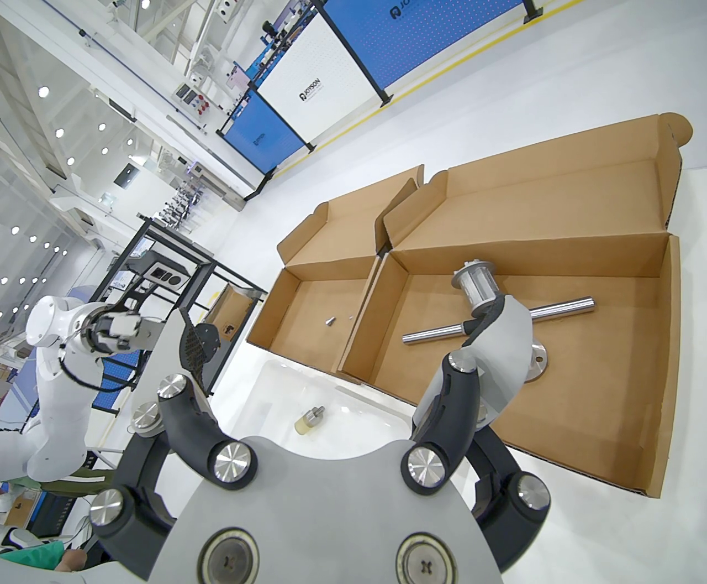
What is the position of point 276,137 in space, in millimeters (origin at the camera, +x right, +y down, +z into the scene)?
(-1062, -2076, 3713)

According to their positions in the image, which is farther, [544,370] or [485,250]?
[485,250]

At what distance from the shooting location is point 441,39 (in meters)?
2.295

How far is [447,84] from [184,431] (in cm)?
291.7

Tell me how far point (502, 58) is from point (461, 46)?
0.645 metres

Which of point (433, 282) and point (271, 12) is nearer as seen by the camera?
point (433, 282)

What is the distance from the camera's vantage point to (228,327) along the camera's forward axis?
1.454 meters

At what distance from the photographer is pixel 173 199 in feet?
13.923

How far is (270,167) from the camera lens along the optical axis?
13.825ft

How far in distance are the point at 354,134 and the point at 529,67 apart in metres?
1.798

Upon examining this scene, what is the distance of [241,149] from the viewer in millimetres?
3953

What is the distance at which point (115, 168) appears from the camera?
14.058 feet

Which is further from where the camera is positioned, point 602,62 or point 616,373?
point 602,62

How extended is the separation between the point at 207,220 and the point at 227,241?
2.312ft

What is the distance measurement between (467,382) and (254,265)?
2.974 m

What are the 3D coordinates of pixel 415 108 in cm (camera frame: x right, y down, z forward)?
(58.3, -159.2, 235.7)

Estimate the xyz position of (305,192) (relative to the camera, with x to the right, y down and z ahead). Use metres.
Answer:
(-0.520, -1.046, 3.030)

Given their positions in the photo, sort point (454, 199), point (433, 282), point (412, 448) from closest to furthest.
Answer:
point (412, 448), point (433, 282), point (454, 199)

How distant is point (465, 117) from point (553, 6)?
3.987 ft

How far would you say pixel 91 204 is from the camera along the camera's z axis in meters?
3.891

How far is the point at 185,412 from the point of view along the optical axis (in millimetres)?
70

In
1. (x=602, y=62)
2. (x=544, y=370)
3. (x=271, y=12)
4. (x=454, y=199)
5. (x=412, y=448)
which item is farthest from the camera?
(x=271, y=12)

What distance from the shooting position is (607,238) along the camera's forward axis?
253 millimetres
